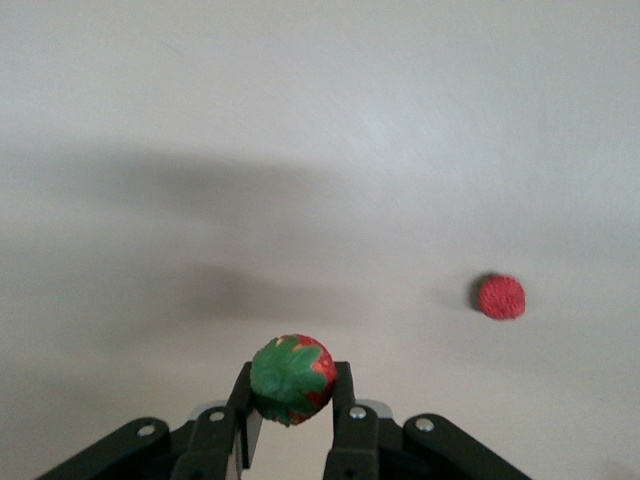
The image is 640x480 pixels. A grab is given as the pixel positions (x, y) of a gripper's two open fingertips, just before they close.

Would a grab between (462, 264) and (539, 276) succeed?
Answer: No

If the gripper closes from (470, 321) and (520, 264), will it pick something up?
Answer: Yes

